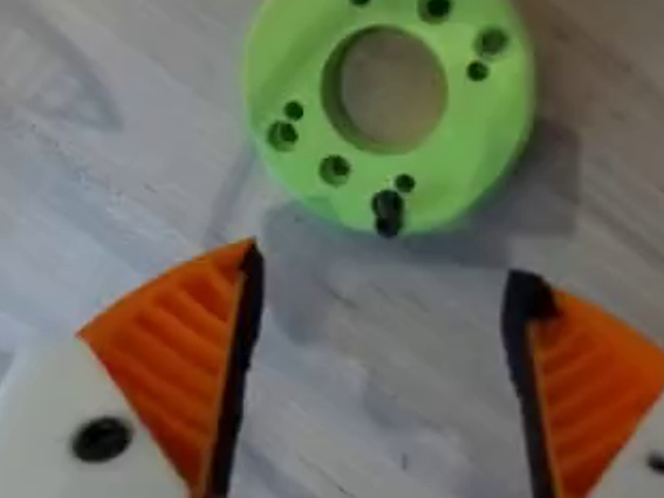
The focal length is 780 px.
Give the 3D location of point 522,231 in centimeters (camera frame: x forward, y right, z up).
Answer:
(25.0, 6.2, 0.6)

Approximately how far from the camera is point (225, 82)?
25.7cm

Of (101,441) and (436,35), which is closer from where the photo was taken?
(101,441)

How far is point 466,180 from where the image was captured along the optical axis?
230 mm

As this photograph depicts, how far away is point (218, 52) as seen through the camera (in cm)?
25.5

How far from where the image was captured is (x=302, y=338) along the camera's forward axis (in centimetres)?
27.8

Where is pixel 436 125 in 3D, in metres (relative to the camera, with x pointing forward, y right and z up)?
(0.244, 0.033, 0.039)

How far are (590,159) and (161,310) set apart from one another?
14.0cm

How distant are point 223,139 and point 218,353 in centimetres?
10.9

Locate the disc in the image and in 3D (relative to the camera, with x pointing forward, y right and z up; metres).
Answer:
(389, 80), at (0.244, 0.018, 0.053)

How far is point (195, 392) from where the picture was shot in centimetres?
16.4

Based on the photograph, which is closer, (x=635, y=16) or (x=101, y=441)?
(x=101, y=441)

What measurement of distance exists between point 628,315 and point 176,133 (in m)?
0.162

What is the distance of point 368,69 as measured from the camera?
0.245 m

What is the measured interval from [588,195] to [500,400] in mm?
78

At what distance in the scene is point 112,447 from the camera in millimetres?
144

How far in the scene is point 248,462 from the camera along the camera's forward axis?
0.298 m
